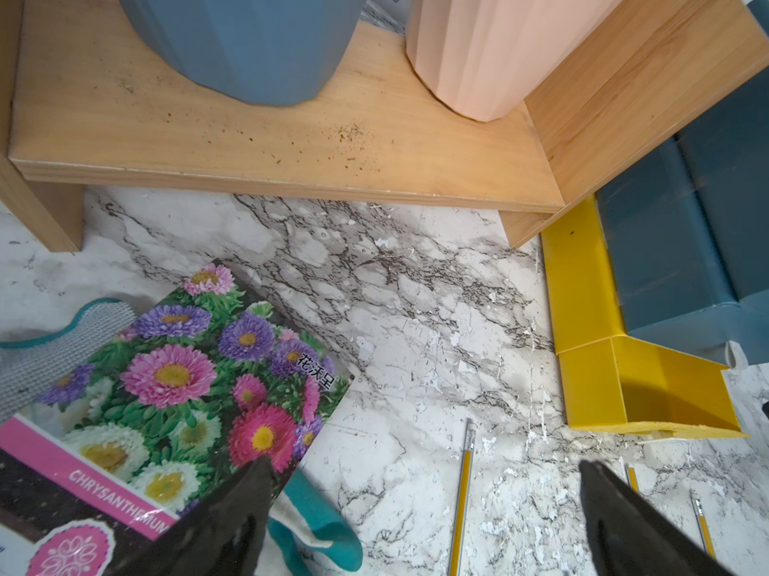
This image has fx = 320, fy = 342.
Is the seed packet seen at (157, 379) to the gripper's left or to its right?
Left.
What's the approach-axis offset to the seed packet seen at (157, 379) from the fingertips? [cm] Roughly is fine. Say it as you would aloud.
Six centimetres.
